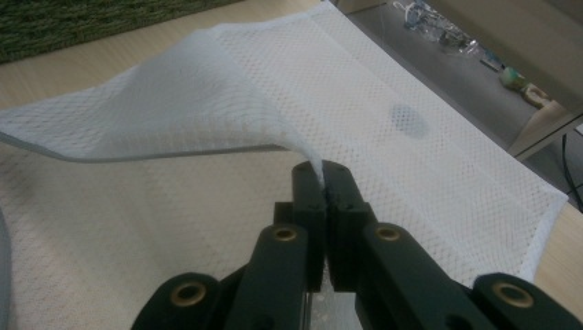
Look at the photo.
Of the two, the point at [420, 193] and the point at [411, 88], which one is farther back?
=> point at [411, 88]
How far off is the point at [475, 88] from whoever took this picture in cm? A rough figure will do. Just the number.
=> 207
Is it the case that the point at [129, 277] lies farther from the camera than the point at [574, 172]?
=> no
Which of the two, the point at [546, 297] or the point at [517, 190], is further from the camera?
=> point at [517, 190]
